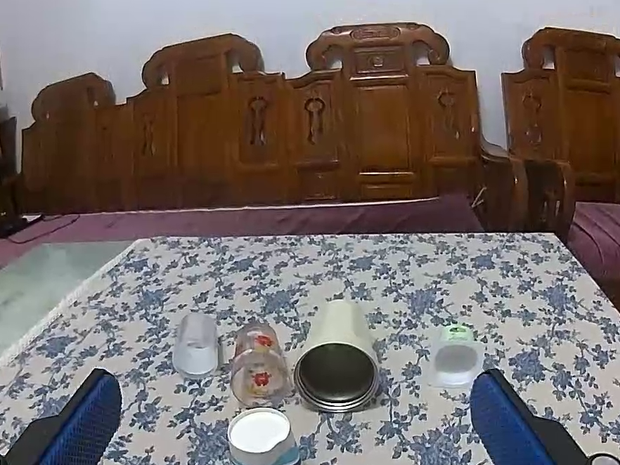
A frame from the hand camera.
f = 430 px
Is the small cup located at (198,343) too wide for a parallel gripper with a 4 in stroke? Answer in JSON.
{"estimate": false}
Must the small cup located at (198,343) go left or right to be in the horizontal centre of the picture? Answer in JSON.
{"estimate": "right"}
